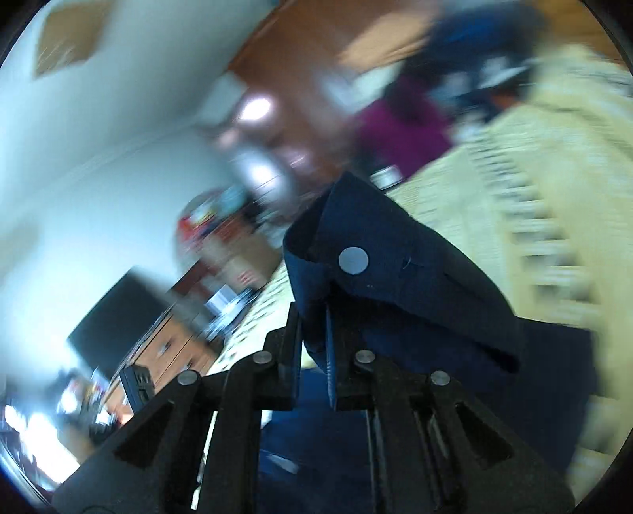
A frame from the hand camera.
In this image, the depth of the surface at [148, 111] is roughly 1.64 metres.
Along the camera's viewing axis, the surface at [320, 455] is 0.31 metres out.
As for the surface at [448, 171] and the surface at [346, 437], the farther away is the surface at [448, 171].
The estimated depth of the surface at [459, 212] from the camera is 0.59 metres.
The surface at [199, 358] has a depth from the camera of 1.32 metres.
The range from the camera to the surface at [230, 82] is 2.02 metres.
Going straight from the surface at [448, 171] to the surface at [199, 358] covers 1.70 metres.
